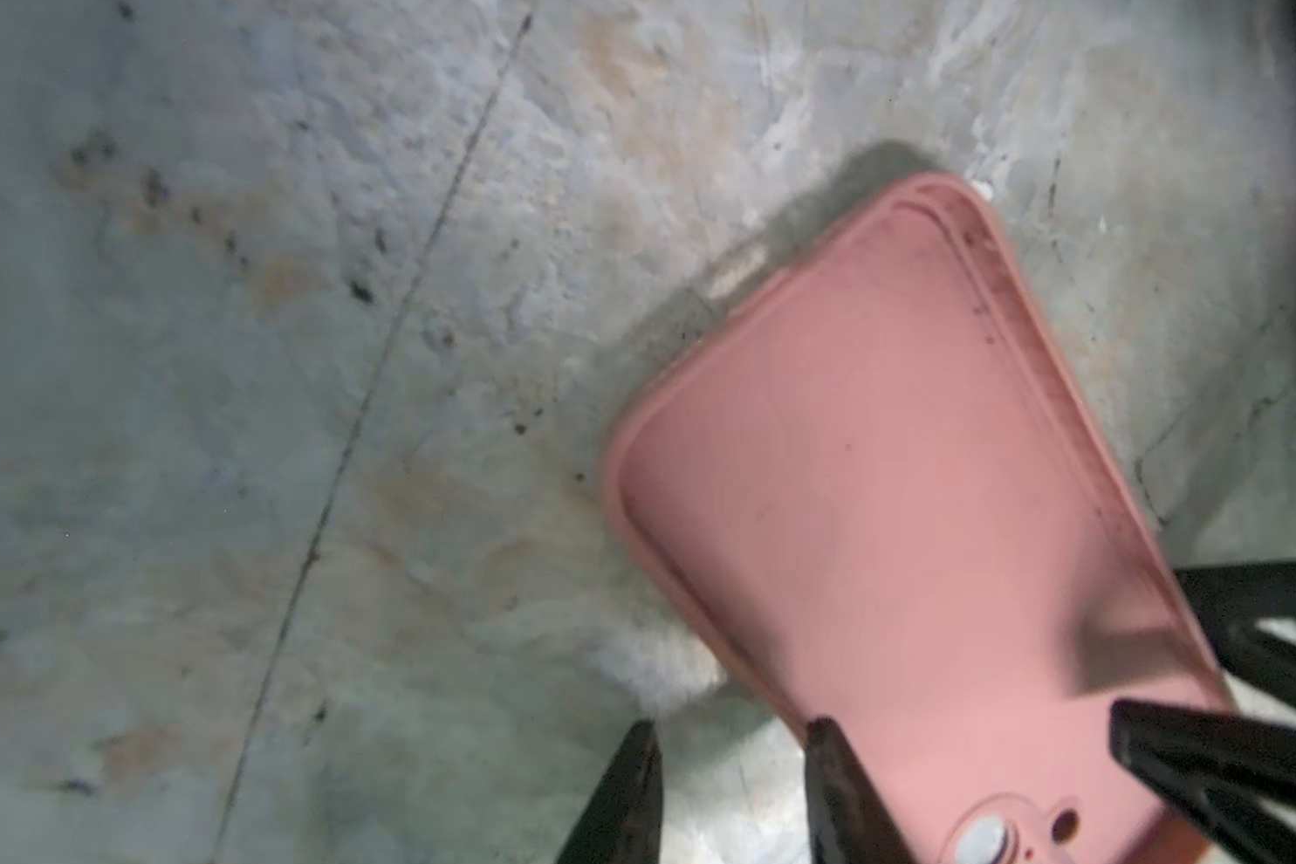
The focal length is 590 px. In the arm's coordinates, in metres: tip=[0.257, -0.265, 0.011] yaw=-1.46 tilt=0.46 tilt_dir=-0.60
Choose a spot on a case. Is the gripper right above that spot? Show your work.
Case: at (882, 507)
Going straight down, the gripper lands at: (711, 727)
Error right in the picture: about 0.031 m
Error up in the picture: about 0.034 m
Picture right, in the arm's axes = (cos(yaw), sin(yaw)) = (cos(-1.46), sin(-1.46)) = (0.111, -0.994)
Picture up, in the arm's axes = (-sin(yaw), cos(yaw)) = (0.994, 0.111)
Move = error right * picture right + error up * picture up = 0.031 * (0.111, -0.994) + 0.034 * (0.994, 0.111) = (0.037, -0.027) m
New position = tip + move = (0.257, -0.265) + (0.037, -0.027) = (0.294, -0.292) m
Distance to move = sqrt(0.037^2 + (-0.027)^2) = 0.046 m
Lined up (within 0.02 m)? 0.046 >= 0.02, so no
